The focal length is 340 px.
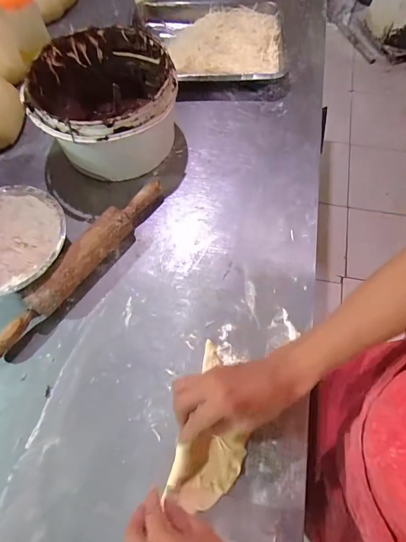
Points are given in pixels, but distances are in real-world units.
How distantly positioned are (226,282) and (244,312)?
0.182ft

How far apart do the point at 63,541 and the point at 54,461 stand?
0.288 feet

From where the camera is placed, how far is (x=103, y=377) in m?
0.49

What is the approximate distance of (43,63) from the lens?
58.6cm

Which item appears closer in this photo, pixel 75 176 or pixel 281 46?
pixel 75 176

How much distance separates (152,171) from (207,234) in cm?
18.2

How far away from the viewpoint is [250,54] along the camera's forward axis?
72.4 cm

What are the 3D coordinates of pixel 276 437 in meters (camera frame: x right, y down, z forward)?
(0.096, 0.218, 0.448)

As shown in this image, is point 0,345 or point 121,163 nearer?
point 0,345

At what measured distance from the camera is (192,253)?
1.874ft

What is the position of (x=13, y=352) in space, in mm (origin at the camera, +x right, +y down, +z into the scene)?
(-282, 121, 511)

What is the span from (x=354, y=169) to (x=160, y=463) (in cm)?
174.3

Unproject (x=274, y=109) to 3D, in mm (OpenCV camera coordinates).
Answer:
(148, -332, 706)

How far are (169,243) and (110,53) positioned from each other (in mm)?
384

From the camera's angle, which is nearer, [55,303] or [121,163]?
[55,303]

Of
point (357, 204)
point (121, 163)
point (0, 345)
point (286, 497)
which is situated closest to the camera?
point (286, 497)

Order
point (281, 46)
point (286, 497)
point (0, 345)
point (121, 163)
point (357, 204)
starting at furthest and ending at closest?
point (357, 204) > point (281, 46) > point (121, 163) > point (0, 345) > point (286, 497)

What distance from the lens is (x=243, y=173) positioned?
64.2cm

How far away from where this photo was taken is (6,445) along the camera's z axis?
46.1 centimetres

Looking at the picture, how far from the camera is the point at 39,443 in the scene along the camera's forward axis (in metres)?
0.46

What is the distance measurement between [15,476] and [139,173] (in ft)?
1.67

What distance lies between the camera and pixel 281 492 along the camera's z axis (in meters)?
0.42

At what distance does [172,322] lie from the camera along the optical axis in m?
0.52
